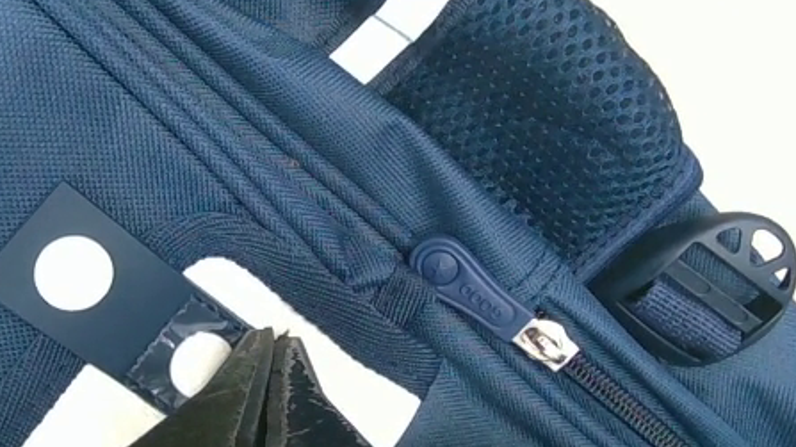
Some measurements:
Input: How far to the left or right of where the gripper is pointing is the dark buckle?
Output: 0.083 meters right
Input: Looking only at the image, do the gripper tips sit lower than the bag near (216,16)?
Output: Yes
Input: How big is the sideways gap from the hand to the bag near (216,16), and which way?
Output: 0.011 meters left
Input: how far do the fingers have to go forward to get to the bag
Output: Approx. 0.045 meters
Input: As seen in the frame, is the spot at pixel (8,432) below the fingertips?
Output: Yes
